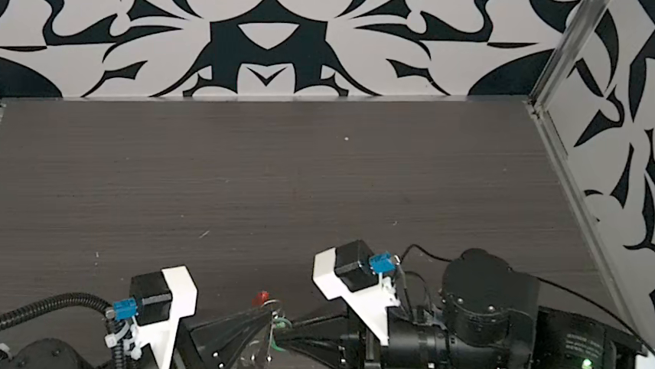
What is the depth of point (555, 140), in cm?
122.5
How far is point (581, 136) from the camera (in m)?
1.141
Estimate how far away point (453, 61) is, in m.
1.198
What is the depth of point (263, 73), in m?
1.229
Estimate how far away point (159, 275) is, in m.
0.463
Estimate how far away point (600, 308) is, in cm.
49.7
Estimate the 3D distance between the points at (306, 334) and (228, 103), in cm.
79.8
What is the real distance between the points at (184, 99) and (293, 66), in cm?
24.9
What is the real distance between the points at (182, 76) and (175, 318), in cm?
83.0
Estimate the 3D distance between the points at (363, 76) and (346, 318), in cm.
80.2
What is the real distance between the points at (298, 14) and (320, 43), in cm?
8.3
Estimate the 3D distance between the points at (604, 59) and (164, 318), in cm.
100.5
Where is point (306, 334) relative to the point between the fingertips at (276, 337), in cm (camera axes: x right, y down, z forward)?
2.6, -1.0, -2.5
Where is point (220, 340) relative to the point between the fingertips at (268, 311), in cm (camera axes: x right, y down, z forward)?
-4.3, 1.7, -3.1
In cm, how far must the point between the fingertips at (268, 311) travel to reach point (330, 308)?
5.8
